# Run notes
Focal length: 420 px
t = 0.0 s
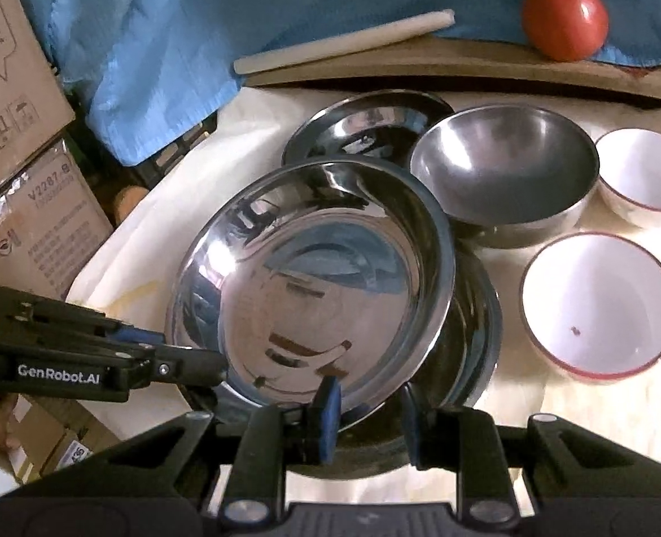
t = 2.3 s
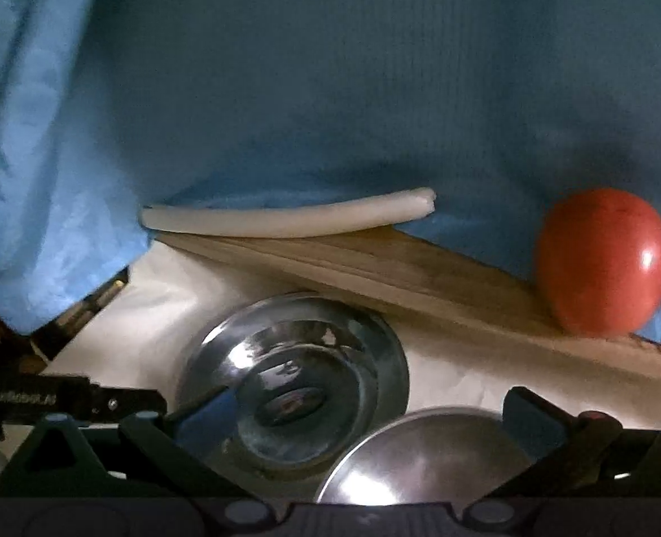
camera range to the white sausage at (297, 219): 27.5 centimeters
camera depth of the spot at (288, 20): 21.3 centimeters
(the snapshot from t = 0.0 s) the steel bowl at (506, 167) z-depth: 26.1 centimeters
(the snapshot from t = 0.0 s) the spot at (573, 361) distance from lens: 19.2 centimeters
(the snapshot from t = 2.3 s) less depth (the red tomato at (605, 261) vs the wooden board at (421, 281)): The red tomato
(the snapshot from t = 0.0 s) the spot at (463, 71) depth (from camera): 30.8 centimeters
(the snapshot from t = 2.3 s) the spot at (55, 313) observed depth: 31.4 centimeters
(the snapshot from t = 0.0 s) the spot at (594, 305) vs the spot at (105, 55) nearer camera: The spot at (594, 305)
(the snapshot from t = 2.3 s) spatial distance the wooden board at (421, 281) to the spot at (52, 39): 25.7 centimeters
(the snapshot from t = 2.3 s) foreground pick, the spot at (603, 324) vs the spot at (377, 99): The spot at (603, 324)
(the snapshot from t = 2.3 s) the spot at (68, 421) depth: 7.5 centimeters
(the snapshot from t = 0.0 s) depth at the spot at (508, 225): 21.1 centimeters
